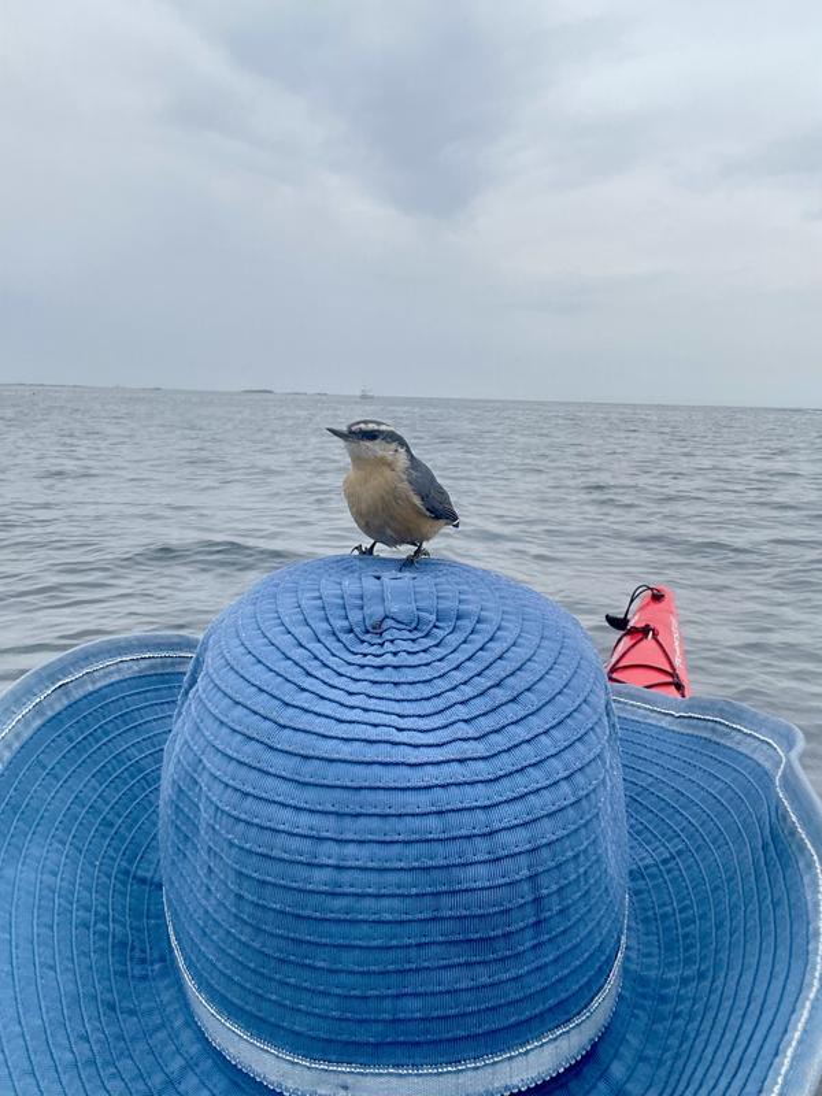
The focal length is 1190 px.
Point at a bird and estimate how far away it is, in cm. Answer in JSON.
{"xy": [392, 489], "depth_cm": 53.8}
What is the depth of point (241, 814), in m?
0.329
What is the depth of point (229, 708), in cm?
33.9
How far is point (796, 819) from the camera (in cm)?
36.3
